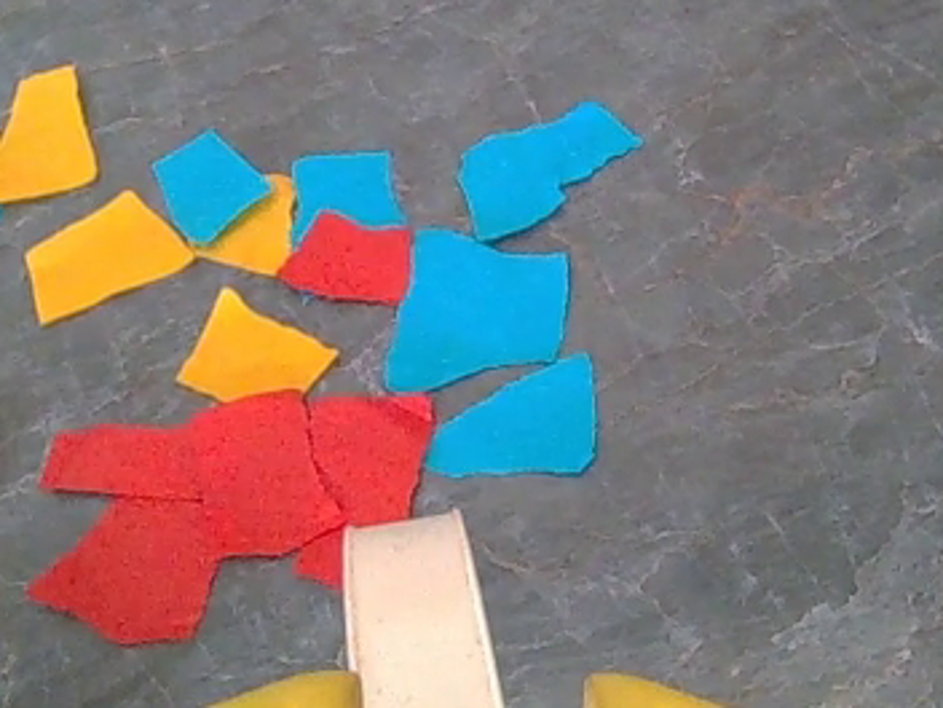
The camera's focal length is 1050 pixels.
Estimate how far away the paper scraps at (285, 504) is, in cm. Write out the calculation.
Real size ≈ 11.8 cm
Endpoints: (75, 545), (420, 478)
Size in the image = √((420 - 75)² + (545 - 478)²) = 351 px
Distance from the camera = focal length × real size / size in the image = 1050 × 11.8 / 351 = 35.3 cm
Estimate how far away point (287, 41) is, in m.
0.47
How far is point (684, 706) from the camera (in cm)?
8.4
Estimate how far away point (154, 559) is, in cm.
34.2
